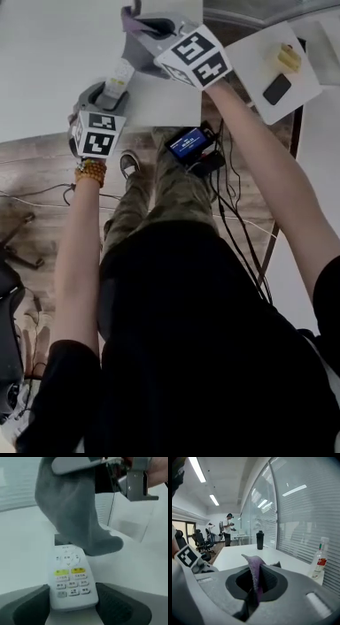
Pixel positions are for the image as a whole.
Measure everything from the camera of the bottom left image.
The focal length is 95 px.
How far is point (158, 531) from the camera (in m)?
0.529
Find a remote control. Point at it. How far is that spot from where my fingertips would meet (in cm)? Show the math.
Where the fingertips would meet: at (78, 584), depth: about 11.0 cm
Remote control: at (71, 577), depth: about 9.6 cm
Forward = object depth - fingertip depth = 9.6 - 11.0 = -1.4 cm
Right of the fingertips: about -0.8 cm
Down from the fingertips: about -1.5 cm
Straight-line distance = sqrt(forward^2 + right^2 + down^2) = sqrt((-1.4)^2 + (-0.8)^2 + (-1.5)^2) = 2.2 cm
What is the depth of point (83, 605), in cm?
7.5
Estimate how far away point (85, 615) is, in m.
0.088
